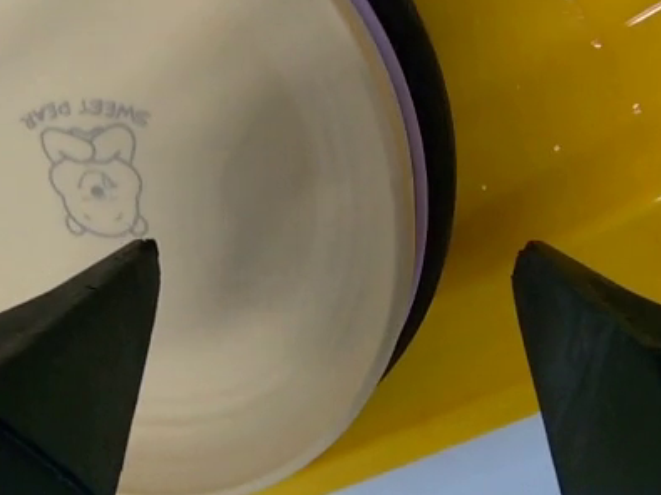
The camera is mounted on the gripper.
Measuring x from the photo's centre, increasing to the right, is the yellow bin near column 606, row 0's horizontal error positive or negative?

positive

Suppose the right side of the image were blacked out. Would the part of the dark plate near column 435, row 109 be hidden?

yes

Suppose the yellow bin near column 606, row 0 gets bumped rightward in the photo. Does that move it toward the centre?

no

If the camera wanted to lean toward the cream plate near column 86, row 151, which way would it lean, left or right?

left

